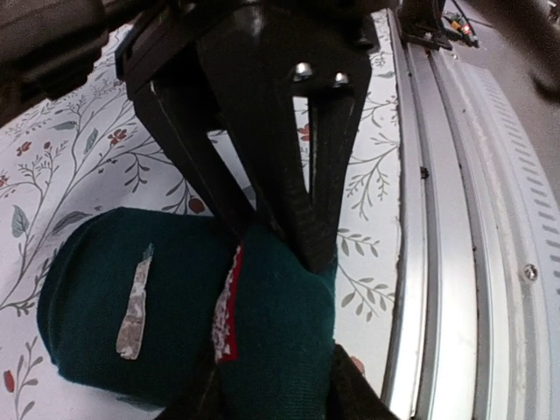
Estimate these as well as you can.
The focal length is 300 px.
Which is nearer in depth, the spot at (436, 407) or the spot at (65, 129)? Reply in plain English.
The nearer one is the spot at (436, 407).
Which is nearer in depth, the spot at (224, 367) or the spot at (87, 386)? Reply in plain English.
The nearer one is the spot at (224, 367).
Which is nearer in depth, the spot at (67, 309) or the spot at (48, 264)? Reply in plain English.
The nearer one is the spot at (67, 309).
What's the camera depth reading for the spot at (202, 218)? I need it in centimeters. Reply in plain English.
Roughly 12.9 centimetres.
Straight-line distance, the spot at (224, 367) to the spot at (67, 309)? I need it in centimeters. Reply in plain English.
They're about 7.9 centimetres apart.
